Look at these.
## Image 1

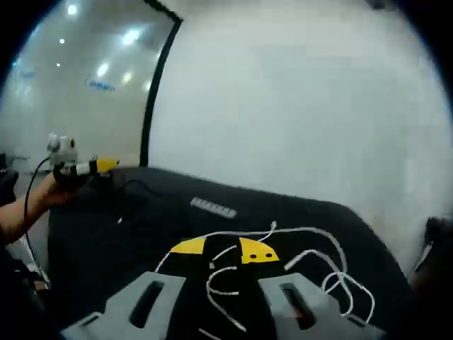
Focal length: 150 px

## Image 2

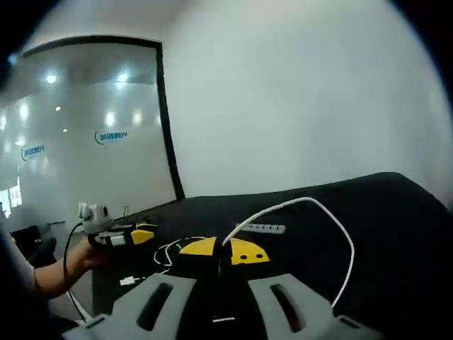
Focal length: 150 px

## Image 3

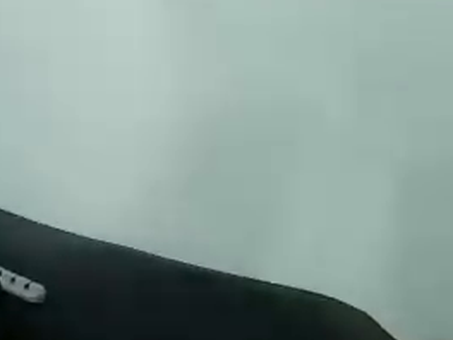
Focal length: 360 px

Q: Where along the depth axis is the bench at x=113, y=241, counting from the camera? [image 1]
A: 0.151 m
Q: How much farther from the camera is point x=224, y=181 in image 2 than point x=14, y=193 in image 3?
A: 0.175 m
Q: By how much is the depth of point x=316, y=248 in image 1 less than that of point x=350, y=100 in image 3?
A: 0.396 m
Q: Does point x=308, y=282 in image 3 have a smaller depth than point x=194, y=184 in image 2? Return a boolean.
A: true
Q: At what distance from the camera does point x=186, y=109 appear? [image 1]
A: 0.779 m
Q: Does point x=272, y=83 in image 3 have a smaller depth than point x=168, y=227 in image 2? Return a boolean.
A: false
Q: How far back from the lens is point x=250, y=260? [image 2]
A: 0.074 m
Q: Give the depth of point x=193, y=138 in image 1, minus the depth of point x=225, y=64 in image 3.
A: 0.167 m
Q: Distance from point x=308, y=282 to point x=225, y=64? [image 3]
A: 0.388 m
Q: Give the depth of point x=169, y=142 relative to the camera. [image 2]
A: 1.057 m
